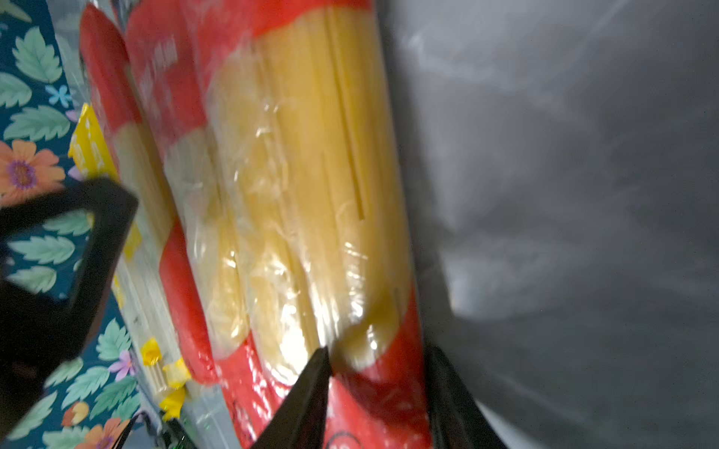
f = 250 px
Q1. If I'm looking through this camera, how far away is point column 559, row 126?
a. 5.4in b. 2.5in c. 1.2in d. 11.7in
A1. b.

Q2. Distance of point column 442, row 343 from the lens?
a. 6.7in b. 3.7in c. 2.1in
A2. b.

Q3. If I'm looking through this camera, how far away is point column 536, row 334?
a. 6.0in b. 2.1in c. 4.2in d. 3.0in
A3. d.

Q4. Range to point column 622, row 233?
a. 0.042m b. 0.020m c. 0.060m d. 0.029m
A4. c.

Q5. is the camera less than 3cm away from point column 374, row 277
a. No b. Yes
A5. a.

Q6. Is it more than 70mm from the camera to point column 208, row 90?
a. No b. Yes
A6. b.

